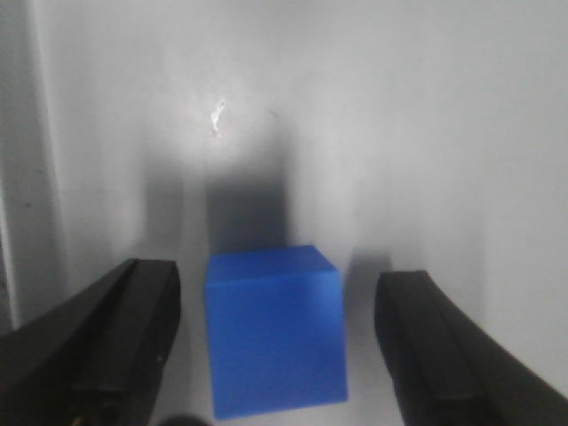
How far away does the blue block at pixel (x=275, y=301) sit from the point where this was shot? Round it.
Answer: Roughly 11 cm.
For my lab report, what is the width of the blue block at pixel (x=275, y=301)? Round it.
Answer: Roughly 3 cm.
